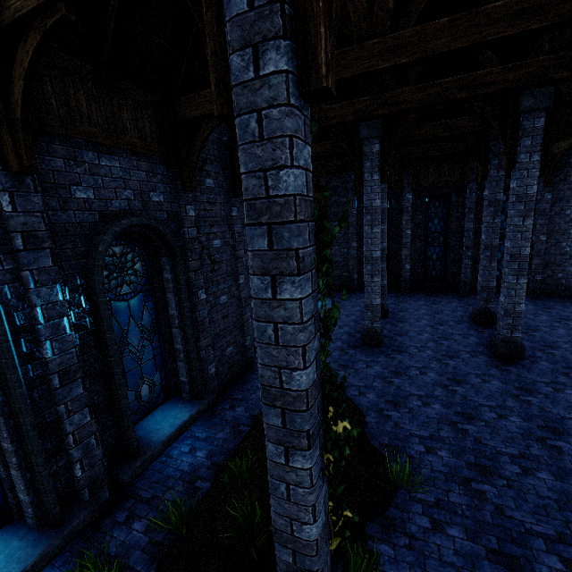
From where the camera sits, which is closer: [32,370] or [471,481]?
[32,370]

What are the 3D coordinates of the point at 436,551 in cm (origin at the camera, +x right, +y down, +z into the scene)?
(204, 359, 387)

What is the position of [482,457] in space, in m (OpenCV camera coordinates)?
(3.63, 3.17, 5.30)

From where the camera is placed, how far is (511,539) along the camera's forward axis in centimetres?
395

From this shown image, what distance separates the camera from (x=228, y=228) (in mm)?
7902

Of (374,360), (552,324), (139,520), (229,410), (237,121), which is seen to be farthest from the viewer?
(552,324)

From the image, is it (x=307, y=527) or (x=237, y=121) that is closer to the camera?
(x=237, y=121)

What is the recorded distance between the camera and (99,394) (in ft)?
15.3

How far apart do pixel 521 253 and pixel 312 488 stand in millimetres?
8753

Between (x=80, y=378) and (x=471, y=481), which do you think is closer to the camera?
(x=80, y=378)

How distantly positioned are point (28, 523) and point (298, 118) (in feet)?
19.7

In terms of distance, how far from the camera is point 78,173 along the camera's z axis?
4289 mm

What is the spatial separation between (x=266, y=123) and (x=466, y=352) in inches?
391

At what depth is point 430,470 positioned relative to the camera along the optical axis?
16.7 feet

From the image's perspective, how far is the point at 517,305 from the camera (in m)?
8.28

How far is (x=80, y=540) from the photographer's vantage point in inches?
171

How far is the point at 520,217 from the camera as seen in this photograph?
7832mm

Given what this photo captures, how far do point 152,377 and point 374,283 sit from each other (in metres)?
7.15

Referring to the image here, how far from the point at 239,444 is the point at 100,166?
5.79 metres

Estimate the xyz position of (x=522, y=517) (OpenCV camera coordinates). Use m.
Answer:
(3.48, 3.41, 4.21)

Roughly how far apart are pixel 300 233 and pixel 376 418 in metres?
5.84

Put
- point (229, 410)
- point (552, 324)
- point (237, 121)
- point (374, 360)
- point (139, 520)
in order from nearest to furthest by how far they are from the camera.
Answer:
point (237, 121) < point (139, 520) < point (229, 410) < point (374, 360) < point (552, 324)

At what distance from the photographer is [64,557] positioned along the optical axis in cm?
411
